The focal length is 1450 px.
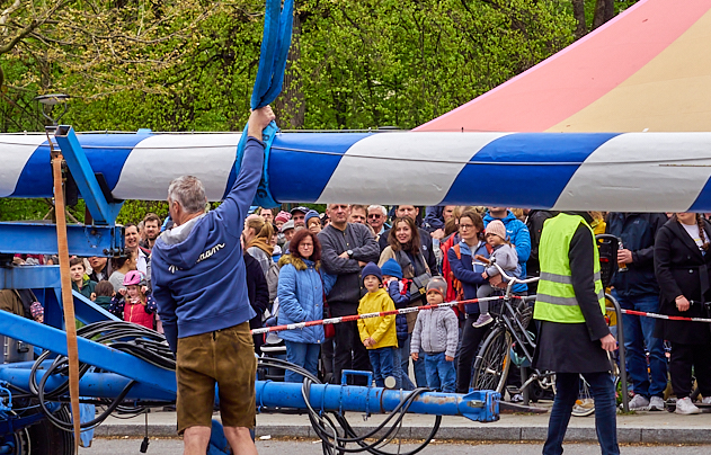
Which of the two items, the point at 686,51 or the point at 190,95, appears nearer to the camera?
the point at 686,51

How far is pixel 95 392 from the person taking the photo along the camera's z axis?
773 centimetres

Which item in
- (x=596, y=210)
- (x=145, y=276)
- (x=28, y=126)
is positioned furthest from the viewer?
(x=28, y=126)

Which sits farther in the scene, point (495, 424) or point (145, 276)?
point (145, 276)

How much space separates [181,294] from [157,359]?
464 millimetres

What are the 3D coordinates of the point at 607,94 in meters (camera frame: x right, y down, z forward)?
(2.49, -1.32, 14.39)

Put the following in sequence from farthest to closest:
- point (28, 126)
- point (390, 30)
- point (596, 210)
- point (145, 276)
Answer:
point (28, 126), point (390, 30), point (145, 276), point (596, 210)

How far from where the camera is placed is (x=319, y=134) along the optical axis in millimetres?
7339

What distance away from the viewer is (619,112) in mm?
14263

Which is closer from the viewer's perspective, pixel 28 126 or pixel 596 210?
pixel 596 210

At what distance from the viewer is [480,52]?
28.7m

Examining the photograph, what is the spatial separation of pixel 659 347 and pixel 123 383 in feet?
22.2

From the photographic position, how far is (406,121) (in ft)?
101

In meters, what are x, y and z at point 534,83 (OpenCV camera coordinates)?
(1.83, -1.47, 14.90)

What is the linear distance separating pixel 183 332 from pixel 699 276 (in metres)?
7.01

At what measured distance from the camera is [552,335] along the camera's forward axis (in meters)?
9.40

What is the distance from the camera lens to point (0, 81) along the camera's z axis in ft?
68.2

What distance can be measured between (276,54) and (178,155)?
35.6 inches

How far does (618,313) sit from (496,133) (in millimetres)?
6165

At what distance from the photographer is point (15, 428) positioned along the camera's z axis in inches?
315

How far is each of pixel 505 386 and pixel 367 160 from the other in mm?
6686

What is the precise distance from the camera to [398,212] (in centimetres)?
1464

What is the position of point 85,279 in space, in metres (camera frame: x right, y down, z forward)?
(-2.98, 0.58, 15.92)
